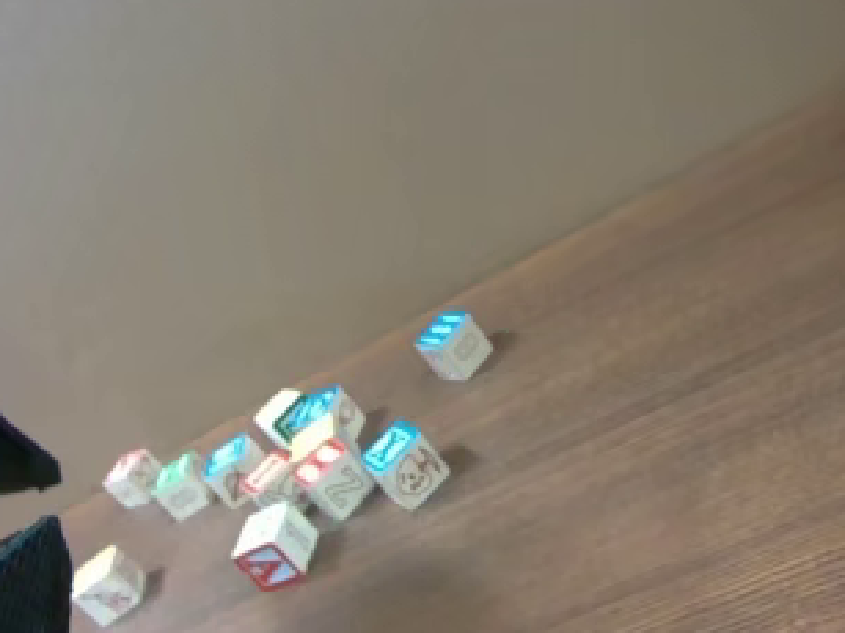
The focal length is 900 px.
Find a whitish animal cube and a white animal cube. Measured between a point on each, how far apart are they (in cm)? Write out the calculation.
Whitish animal cube: pixel (133, 474), depth: about 66.5 cm
White animal cube: pixel (403, 458), depth: about 45.9 cm
Offset across the image: about 23.3 cm
Depth offset = 66.5 - 45.9 = 20.6 cm
Straight-line distance = sqrt(offset across the image^2 + depth offset^2) = sqrt(23.3^2 + 20.6^2) = 31.1 cm
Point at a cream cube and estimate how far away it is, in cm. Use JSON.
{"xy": [108, 584], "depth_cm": 54.1}
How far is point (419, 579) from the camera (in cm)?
41.6
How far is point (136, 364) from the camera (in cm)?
70.3
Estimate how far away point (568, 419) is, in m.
0.45
